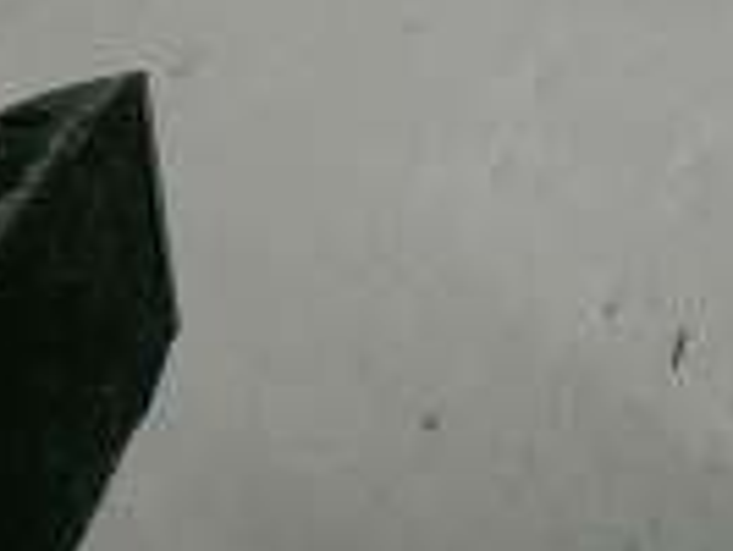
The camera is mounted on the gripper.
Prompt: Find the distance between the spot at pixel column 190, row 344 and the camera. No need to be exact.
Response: 0.16 m

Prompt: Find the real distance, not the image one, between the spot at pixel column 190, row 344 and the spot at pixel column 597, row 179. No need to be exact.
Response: 0.06 m

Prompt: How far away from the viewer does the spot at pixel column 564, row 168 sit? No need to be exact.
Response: 0.17 m

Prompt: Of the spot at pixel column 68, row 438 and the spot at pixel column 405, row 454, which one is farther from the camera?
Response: The spot at pixel column 405, row 454

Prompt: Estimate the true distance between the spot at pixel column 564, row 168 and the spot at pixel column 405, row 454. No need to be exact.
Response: 0.05 m

